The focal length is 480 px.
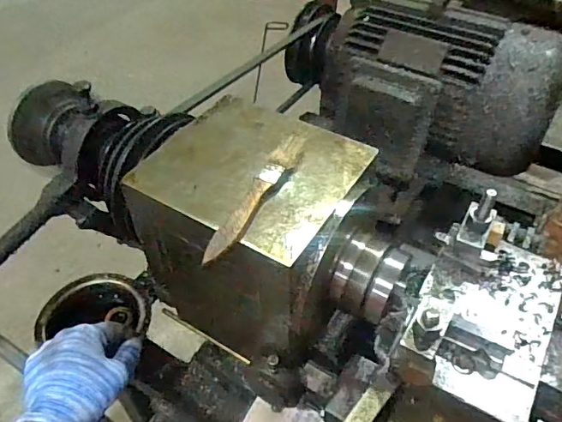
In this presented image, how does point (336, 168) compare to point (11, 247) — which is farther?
point (11, 247)

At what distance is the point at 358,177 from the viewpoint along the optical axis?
408mm

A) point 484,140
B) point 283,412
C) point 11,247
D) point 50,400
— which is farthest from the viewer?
point 484,140

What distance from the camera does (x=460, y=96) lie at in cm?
59.7

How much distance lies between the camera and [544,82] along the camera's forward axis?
1.845ft

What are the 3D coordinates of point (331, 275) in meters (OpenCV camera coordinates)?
(0.042, 0.054, 0.406)

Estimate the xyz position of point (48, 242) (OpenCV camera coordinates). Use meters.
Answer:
(-0.787, 0.106, 1.632)

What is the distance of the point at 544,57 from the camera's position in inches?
22.67

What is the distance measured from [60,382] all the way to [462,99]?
532mm

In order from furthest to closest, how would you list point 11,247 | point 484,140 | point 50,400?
point 484,140 > point 11,247 > point 50,400

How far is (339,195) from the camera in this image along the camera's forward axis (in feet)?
1.308

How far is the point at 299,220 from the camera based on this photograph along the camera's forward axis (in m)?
0.381

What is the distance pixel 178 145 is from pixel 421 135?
0.302m

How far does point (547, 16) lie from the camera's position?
3.675 ft

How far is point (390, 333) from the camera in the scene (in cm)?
39.8

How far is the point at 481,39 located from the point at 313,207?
370 mm

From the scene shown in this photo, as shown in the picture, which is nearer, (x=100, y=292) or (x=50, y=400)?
(x=50, y=400)

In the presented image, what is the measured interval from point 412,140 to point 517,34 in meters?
0.185

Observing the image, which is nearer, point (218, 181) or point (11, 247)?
point (218, 181)

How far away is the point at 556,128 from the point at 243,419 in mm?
877

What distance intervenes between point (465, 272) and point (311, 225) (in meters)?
0.178

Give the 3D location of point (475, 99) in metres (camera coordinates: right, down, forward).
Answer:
(0.239, -0.136, 0.592)

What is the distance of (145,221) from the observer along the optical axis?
0.436 metres
